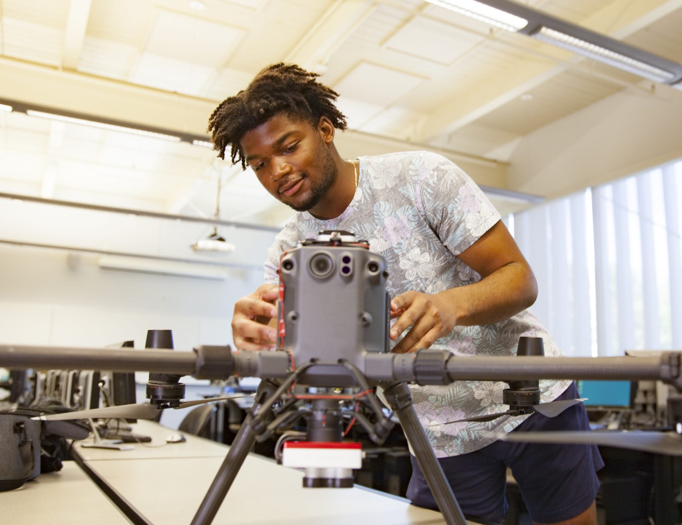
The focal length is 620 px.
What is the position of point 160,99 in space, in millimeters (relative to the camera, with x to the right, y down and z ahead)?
(-1682, -1522, 5816)

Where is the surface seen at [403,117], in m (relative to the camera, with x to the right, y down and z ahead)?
(0.68, -1.60, 6.88)

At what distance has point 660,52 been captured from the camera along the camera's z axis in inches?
221

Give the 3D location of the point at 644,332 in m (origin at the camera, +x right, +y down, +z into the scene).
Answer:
(2.74, 0.63, 5.64)

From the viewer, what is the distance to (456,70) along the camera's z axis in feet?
19.1

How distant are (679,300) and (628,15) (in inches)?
94.9

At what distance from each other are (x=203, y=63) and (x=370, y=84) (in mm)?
1590

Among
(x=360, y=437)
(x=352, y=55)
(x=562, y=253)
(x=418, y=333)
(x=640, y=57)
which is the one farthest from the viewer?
(x=562, y=253)

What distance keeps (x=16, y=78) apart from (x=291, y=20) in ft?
7.83

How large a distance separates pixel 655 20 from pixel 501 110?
215 cm

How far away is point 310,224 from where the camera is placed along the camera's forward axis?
1.23m

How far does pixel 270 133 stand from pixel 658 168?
564 centimetres

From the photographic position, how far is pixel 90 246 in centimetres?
951

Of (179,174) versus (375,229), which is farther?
(179,174)

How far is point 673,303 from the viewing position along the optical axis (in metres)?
5.43

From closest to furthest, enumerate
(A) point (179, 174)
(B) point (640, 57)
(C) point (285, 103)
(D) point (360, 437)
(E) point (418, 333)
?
(E) point (418, 333) < (C) point (285, 103) < (D) point (360, 437) < (B) point (640, 57) < (A) point (179, 174)

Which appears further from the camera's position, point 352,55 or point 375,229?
point 352,55

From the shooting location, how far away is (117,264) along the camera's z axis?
9.48m

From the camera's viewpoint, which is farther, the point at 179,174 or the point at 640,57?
the point at 179,174

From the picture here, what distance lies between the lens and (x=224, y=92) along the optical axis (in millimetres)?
6359

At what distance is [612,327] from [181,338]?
6339 millimetres

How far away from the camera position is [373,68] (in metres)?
5.79

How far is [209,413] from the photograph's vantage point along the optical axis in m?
3.06
